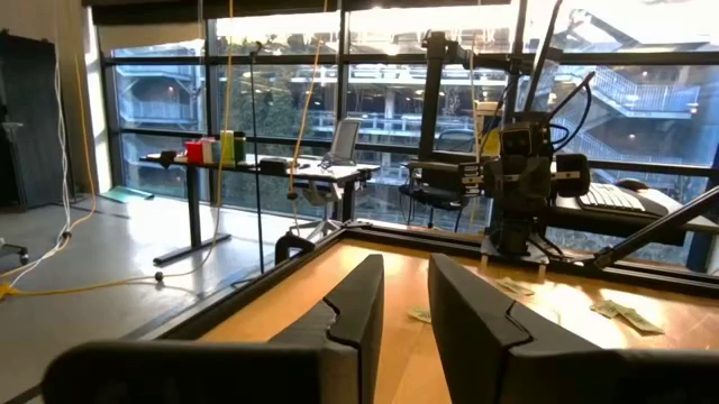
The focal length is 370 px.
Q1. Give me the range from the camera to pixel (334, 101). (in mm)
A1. approximately 3557 millimeters

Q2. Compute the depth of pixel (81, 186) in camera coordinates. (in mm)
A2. approximately 4234 millimeters

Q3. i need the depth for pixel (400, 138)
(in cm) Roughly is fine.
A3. approximately 341 centimeters

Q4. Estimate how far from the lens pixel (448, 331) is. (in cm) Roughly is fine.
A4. approximately 8 centimeters

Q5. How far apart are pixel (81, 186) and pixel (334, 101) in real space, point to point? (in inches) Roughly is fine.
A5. approximately 126 inches

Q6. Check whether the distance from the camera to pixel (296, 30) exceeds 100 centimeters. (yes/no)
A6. yes

